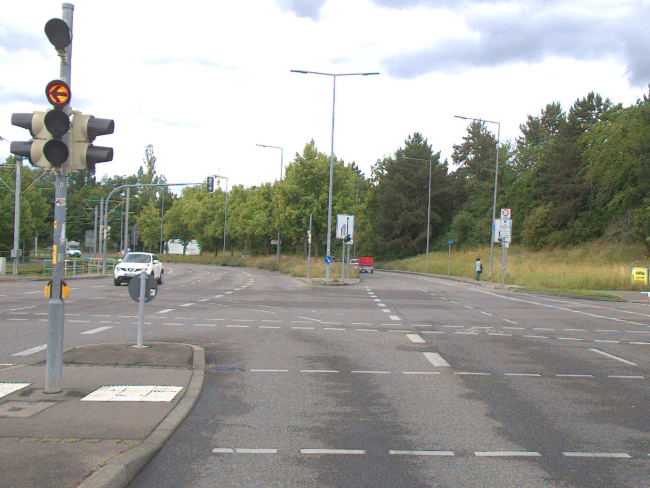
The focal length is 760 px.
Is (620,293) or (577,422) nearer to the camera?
(577,422)

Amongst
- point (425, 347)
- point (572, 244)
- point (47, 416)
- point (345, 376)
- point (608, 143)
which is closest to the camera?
point (47, 416)

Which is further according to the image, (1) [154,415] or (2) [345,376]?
(2) [345,376]

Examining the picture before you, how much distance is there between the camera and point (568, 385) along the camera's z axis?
9121mm

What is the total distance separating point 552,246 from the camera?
68777mm

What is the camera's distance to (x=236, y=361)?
11.0 m

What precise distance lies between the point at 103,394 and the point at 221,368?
2.33 metres

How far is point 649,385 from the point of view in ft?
29.9

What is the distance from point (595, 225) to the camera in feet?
222

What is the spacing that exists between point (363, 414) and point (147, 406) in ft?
6.97

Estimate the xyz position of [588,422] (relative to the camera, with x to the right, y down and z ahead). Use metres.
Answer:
(2.49, 1.61, 7.04)

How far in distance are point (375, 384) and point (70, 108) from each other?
4491 millimetres

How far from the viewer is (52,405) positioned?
759 centimetres

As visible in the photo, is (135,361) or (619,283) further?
(619,283)

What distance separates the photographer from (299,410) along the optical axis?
7.54 metres

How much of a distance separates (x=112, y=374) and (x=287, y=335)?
535 centimetres

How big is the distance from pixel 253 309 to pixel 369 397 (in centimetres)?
1395

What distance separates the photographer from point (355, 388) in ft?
29.2

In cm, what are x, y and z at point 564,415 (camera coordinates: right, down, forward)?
(238, 162, 742)

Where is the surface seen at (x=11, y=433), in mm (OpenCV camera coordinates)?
(-2599, 1498, 6455)

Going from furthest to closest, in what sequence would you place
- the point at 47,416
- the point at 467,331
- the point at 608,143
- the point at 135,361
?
the point at 608,143
the point at 467,331
the point at 135,361
the point at 47,416

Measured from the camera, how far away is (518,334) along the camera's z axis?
15180mm

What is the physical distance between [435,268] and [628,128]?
22508 mm
